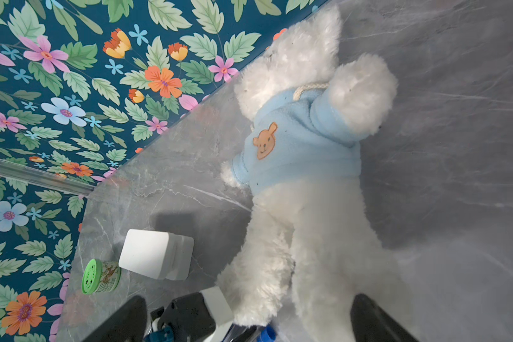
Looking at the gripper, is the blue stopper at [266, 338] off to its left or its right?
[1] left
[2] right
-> [2] right
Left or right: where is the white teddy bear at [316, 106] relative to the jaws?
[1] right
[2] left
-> [1] right
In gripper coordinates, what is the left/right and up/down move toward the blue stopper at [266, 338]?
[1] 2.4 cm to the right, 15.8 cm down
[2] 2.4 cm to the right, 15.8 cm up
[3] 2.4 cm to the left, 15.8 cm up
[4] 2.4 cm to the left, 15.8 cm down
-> [1] 2.4 cm to the right, 15.8 cm down
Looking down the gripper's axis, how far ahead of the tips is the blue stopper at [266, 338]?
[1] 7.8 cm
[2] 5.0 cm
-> [1] 7.8 cm
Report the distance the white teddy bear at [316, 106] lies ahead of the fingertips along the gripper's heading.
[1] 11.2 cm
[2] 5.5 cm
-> [1] 11.2 cm
